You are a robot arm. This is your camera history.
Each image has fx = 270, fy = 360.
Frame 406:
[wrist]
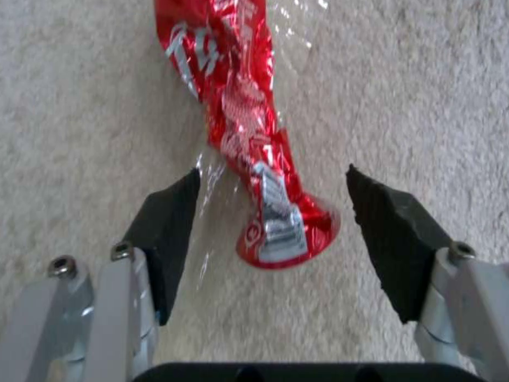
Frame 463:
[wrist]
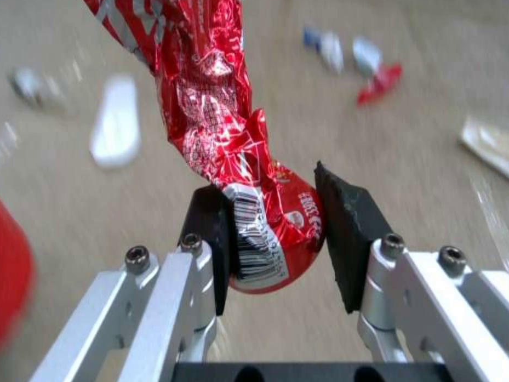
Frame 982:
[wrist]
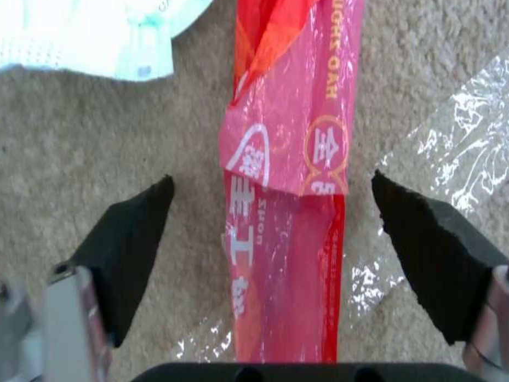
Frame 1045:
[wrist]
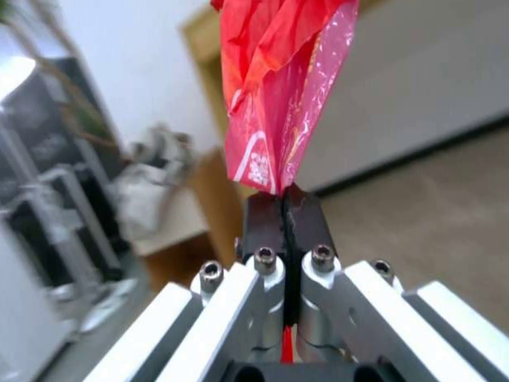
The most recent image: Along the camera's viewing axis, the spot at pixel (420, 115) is 115.2cm out.
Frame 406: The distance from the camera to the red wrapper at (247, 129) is 12.2cm.
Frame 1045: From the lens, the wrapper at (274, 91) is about 11.4cm away.
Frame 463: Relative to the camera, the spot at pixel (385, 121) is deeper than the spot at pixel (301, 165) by 10.0cm.
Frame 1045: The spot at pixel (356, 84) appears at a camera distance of 118.2cm.
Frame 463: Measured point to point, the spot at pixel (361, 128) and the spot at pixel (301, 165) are 20.7cm apart.
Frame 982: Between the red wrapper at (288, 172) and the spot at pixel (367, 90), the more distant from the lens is the spot at pixel (367, 90).
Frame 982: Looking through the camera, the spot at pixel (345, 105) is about 9.7cm away.
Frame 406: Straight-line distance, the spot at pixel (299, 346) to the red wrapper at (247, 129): 10.6cm.
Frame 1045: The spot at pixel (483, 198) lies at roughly 82.7cm from the camera.
